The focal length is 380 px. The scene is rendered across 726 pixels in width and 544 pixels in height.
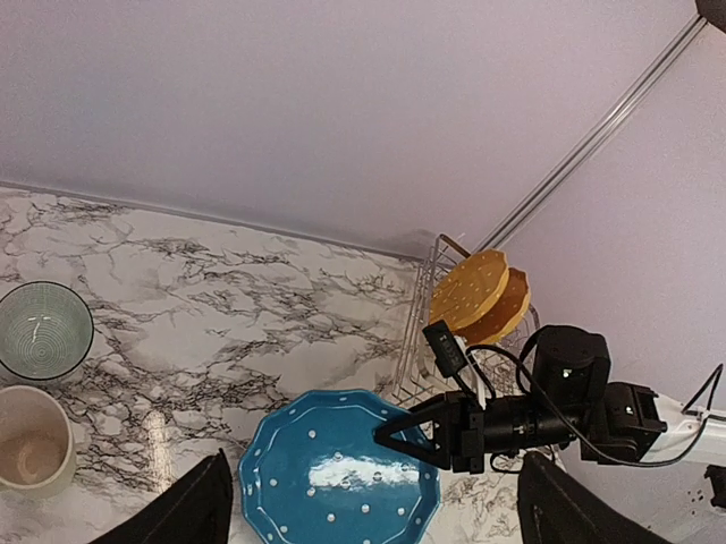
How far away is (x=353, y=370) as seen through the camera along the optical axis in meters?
0.562

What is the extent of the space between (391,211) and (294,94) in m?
0.333

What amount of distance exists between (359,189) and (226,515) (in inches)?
25.44

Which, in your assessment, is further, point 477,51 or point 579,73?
point 579,73

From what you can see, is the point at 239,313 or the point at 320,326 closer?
the point at 239,313

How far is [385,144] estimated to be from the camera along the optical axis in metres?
0.626

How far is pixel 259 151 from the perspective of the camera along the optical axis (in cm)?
55.1

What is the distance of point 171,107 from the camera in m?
0.439

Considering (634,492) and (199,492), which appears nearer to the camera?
(199,492)

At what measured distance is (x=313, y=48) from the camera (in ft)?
1.472

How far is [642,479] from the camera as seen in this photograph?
1.927 ft

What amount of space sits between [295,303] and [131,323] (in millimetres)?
255

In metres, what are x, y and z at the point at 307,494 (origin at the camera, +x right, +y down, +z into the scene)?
(-0.059, 0.205, 0.322)

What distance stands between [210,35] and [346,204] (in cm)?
39.6

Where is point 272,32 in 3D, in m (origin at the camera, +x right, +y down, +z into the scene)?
(-0.125, -0.318, 0.412)

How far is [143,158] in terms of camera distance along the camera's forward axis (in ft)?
1.573

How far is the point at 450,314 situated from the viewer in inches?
26.68

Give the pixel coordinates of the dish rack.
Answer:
(418, 334)
